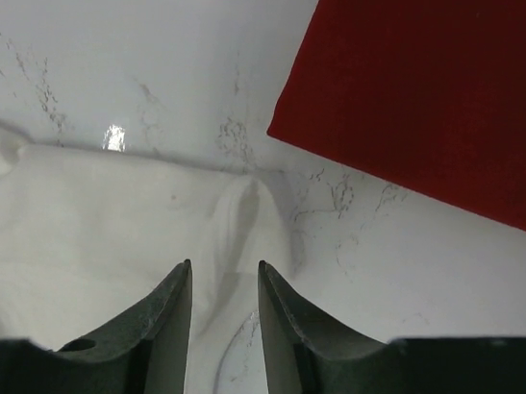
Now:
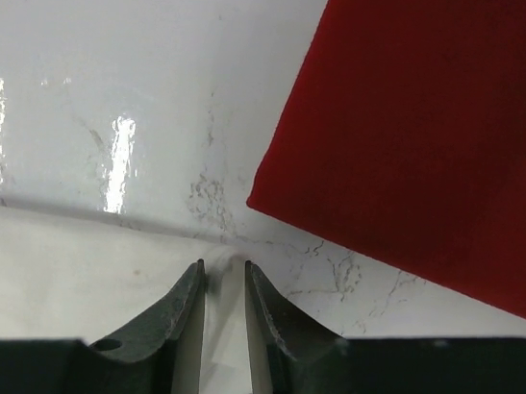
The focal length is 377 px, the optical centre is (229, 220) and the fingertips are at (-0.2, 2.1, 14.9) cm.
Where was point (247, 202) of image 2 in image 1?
[268, 131]
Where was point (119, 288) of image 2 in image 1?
[159, 211]
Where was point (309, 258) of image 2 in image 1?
[312, 184]
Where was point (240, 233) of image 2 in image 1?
[258, 165]
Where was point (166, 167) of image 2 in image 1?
[200, 112]
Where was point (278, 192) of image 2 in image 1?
[292, 121]
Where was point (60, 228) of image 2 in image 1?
[109, 164]
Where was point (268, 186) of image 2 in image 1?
[284, 117]
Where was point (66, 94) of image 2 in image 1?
[120, 59]
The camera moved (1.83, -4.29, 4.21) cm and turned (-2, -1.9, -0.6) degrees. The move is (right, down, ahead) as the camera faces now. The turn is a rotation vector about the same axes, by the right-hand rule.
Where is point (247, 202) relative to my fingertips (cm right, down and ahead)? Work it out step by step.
Same point in image 1: (268, 131)
Lens distortion: small
With the camera's turn undone = (268, 131) rotated by (2, 1.9, 0.6) degrees = (282, 117)
Parallax in y = 117 - 202 = -85 px
Pixels from centre = 117 - 220 = -103 px
Depth = (focal length * move down - pixels from centre * move ahead) / parallax = (377 * (-4.29) - (-103) * 4.21) / (-85) = (-1617.33 - (-433.63)) / (-85) = -1183.7 / (-85) = 13.9 cm
Right of the camera = (x - centre x) * depth / focal length = (247 - 229) * 13.9 / 377 = 0.7 cm
Down from the camera = (y - centre y) * depth / focal length = (202 - 220) * 13.9 / 377 = -0.7 cm
From the fingertips = (right, down, depth) - fingertips = (0.7, -0.7, 13.9) - (-0.2, 2.1, 14.9) = (0.9, -2.8, -1.0) cm
Would closing now pinch that exact spot? no
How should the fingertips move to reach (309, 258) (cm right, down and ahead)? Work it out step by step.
Same point in image 1: (312, 184)
Lens distortion: small
With the camera's turn undone = (312, 184) rotated by (2, 1.9, 0.6) degrees = (326, 171)
Parallax in y = 171 - 258 = -87 px
Pixels from centre = 171 - 220 = -49 px
Depth = (focal length * move down - pixels from centre * move ahead) / parallax = (377 * (-4.29) - (-49) * 4.21) / (-87) = (-1617.33 - (-206.29)) / (-87) = -1411.04 / (-87) = 16.2 cm
Right of the camera = (x - centre x) * depth / focal length = (309 - 229) * 16.2 / 377 = 3.4 cm
Down from the camera = (y - centre y) * depth / focal length = (258 - 220) * 16.2 / 377 = 1.6 cm
From the fingertips = (right, down, depth) - fingertips = (3.4, 1.6, 16.2) - (-0.2, 2.1, 14.9) = (3.6, -0.5, 1.3) cm
Would closing now pinch that exact spot? maybe
